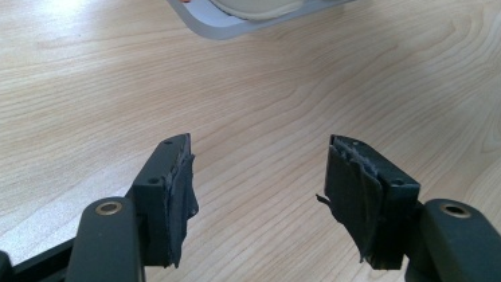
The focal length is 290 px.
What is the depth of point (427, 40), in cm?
32.5
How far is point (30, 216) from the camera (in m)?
0.135
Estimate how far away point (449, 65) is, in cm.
31.5
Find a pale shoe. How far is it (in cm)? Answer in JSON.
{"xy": [253, 6], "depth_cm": 21.4}
